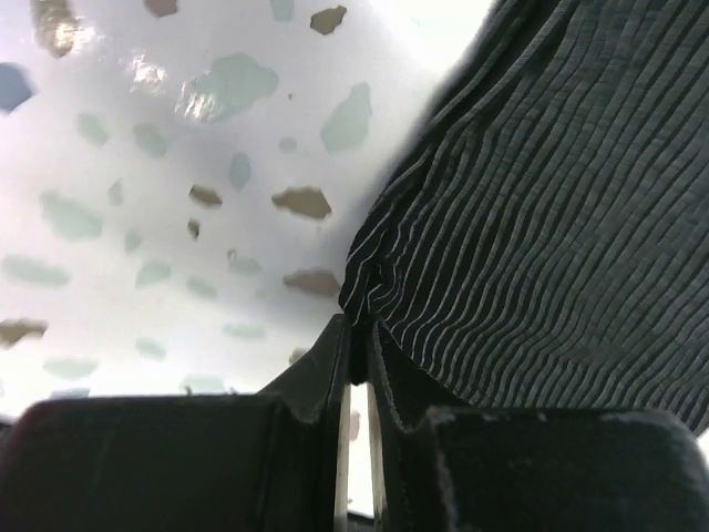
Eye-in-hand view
### distance camera the surface at [599, 122]
I need it in inches. Tell me briefly.
I'd estimate 6 in.

### Does the camera see the surface at [490, 214] at a greater distance than the surface at [338, 81]? Return a boolean.
True

### which is deeper the surface at [314, 269] or the surface at [113, 122]
Tell me briefly.
I'd go with the surface at [314, 269].

### What's the spatial distance between the surface at [666, 399] and the surface at [314, 269]? I need it in inches. Tell me briefly.
Best guess: 7 in.

